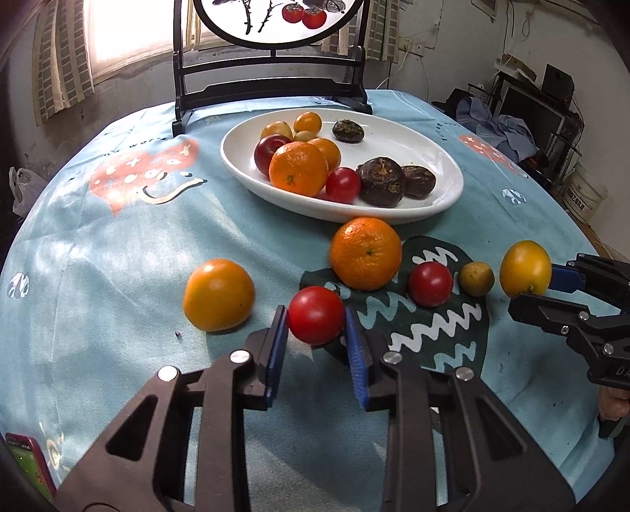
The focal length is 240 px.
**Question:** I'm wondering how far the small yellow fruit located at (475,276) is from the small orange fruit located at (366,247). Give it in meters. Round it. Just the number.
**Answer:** 0.09

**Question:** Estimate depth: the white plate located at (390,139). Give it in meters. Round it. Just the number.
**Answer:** 0.31

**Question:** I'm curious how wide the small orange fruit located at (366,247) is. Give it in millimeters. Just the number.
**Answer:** 43

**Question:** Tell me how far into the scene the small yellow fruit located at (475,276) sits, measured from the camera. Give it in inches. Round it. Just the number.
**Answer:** 6

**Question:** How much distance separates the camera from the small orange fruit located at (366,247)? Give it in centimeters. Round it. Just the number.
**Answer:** 13

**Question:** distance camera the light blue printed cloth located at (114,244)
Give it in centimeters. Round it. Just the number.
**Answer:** 15

